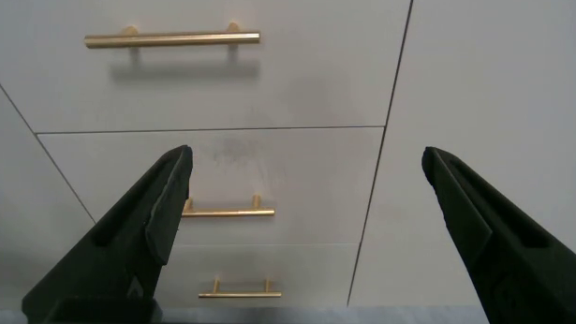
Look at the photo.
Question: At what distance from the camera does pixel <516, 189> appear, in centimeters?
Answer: 43.1

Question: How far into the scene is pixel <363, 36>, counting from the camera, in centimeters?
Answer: 27.8

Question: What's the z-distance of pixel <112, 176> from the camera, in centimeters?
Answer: 39.1

